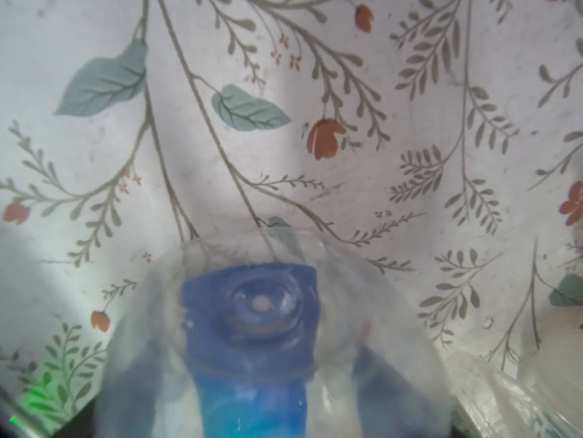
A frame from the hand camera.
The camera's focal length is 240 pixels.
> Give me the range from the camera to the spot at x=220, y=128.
7.7 cm
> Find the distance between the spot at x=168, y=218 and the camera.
8.1 cm
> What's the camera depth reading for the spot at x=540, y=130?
10.7 cm
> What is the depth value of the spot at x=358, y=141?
9.0 cm
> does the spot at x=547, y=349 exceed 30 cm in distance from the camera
nope
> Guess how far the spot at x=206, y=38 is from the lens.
6.8 cm
